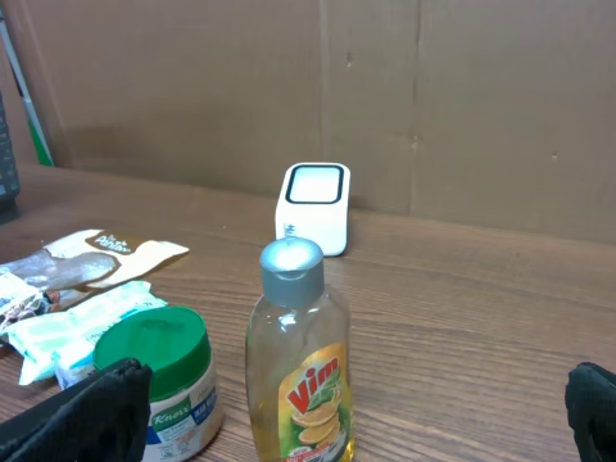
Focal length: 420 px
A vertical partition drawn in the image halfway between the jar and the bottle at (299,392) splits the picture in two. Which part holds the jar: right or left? left
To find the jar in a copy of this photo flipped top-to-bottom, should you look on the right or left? left
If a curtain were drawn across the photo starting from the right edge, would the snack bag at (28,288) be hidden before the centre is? no
